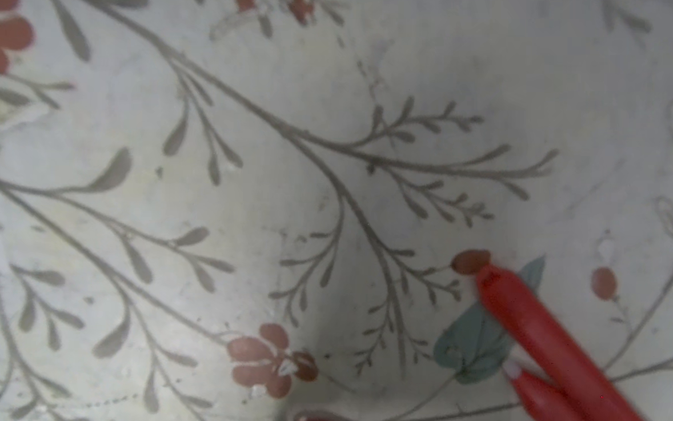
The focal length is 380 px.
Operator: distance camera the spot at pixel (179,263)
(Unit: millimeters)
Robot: Depth: 84 mm.
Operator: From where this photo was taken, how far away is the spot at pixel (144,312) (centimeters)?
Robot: Looks like 8.7 cm.
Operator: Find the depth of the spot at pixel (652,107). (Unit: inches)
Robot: 2.6 in from the camera.
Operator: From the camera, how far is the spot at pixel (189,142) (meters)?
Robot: Estimated at 0.078 m.
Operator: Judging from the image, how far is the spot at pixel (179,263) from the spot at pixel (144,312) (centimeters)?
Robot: Just about 1.4 cm.
